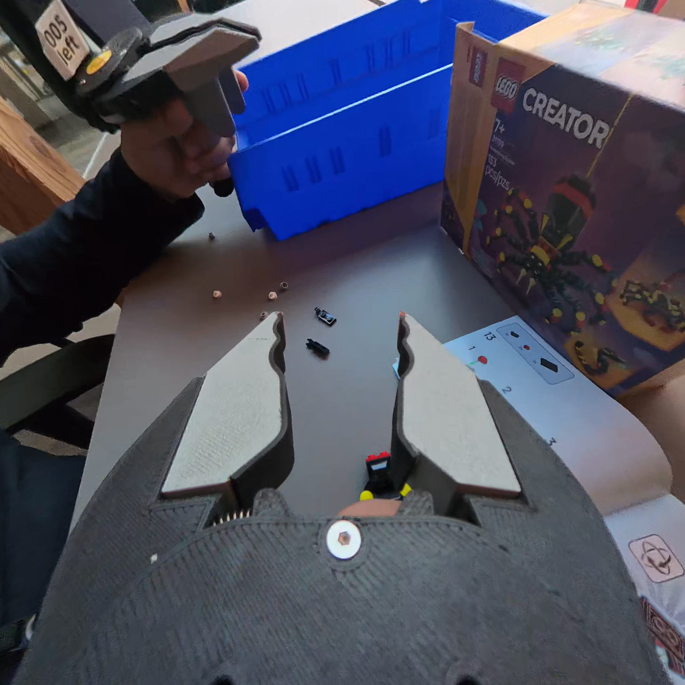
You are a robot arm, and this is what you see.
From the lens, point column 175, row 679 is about 0.04 m away.
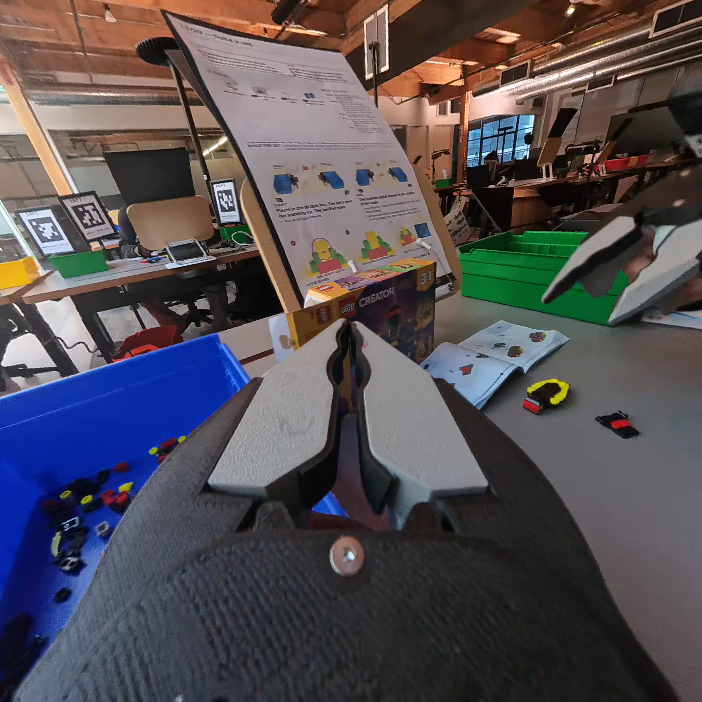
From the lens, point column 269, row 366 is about 0.45 m away.
